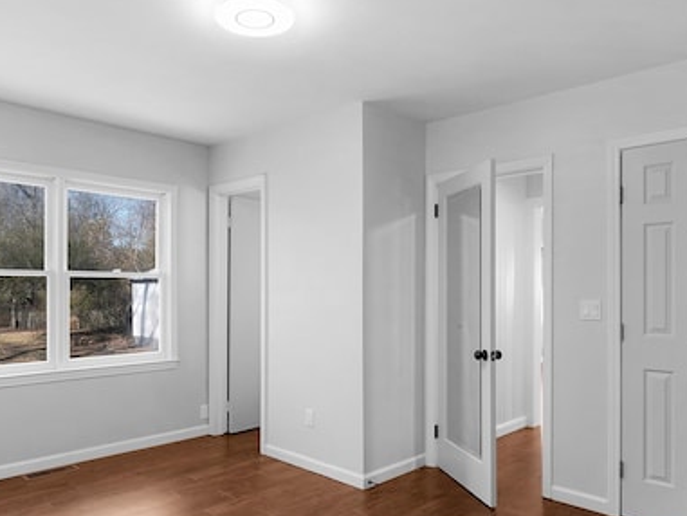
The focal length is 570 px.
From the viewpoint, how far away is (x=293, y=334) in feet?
14.3

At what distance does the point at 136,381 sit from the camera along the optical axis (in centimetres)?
459

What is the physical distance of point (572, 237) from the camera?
142 inches

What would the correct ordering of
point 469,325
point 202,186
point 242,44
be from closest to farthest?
1. point 242,44
2. point 469,325
3. point 202,186

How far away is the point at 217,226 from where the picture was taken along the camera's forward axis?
5147 millimetres

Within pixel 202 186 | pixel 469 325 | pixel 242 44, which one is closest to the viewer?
pixel 242 44

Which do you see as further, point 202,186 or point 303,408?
point 202,186

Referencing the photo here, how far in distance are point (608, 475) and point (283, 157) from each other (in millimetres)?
3122

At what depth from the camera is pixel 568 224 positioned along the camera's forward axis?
3.62 m

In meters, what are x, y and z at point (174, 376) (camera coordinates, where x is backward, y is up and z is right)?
(-4.86, -1.04, -1.48)

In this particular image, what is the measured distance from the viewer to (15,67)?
10.9ft

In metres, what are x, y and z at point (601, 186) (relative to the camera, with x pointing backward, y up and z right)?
(-3.51, 0.42, 1.55)

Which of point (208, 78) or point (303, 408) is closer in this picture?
point (208, 78)

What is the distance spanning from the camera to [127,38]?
2.94 meters

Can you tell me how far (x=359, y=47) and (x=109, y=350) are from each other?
10.3 feet

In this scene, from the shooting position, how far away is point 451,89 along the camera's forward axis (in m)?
3.70

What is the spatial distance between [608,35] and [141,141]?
11.5 ft

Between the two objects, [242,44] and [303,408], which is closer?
[242,44]

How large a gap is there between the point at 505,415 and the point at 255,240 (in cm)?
288

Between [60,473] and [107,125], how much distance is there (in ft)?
8.76

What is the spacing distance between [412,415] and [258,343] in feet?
6.06

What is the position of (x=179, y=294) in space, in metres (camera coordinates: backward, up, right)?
(-4.95, -0.33, -1.45)

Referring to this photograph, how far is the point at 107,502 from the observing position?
3429 millimetres
